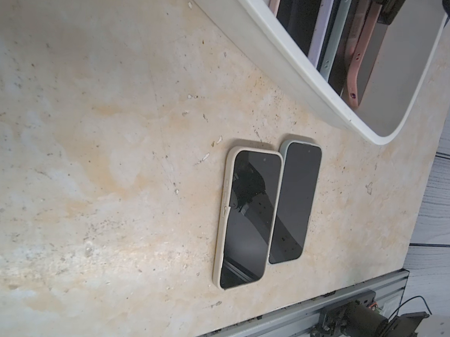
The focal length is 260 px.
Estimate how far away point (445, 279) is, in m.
0.629
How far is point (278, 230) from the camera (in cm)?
32.7
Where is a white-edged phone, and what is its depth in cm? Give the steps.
Location: (252, 166)
Edge pixels: (239, 285), (256, 148)
Span in pixels = sqrt((256 - 239)**2 + (285 - 148)**2) = 138 px
True span ~ 14.6 cm
Distance = focal length * true span / span in pixels = 260 * 14.6 / 138 = 27.5 cm
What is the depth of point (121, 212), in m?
0.216
